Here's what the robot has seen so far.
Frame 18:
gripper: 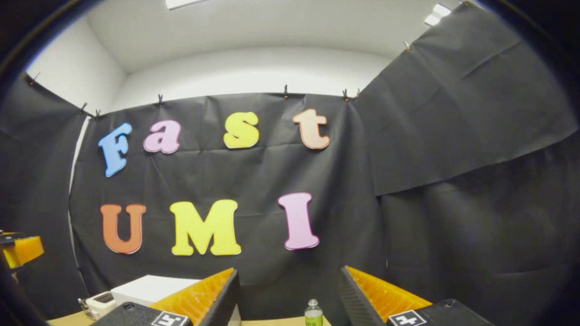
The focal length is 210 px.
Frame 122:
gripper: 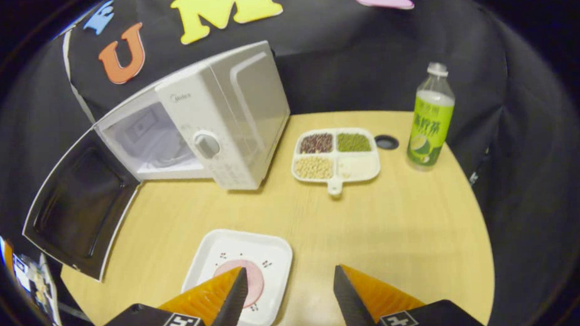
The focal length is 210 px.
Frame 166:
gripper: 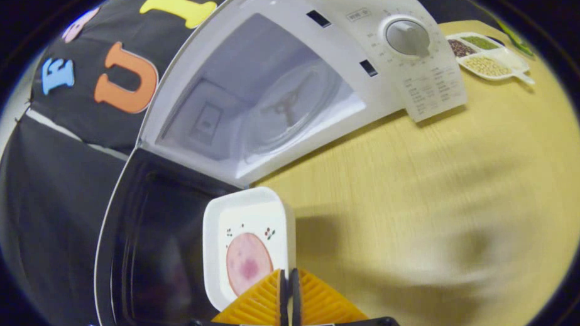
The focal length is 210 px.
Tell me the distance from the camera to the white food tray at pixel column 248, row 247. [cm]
Approximately 18.3cm

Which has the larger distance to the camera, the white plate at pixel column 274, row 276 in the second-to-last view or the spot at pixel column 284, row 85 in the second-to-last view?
The spot at pixel column 284, row 85 in the second-to-last view

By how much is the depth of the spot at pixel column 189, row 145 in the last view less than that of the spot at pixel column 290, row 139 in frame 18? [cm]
75.3cm

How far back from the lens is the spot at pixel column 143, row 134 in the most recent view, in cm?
Approximately 25.1cm

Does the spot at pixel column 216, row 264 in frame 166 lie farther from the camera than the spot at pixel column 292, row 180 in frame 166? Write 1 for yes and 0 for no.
0

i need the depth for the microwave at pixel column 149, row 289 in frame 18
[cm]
Approximately 43.8cm

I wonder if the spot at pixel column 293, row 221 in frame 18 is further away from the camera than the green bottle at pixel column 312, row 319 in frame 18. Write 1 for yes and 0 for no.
1

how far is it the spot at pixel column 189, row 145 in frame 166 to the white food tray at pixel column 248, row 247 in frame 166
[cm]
Approximately 24.7cm

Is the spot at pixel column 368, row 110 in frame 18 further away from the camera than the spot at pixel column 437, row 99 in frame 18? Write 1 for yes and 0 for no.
1

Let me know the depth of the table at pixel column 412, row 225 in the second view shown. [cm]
Approximately 23.2cm

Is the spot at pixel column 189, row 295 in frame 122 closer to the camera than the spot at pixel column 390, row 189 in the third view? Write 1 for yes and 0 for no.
1

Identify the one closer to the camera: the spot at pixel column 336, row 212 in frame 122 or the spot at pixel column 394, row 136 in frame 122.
The spot at pixel column 336, row 212 in frame 122

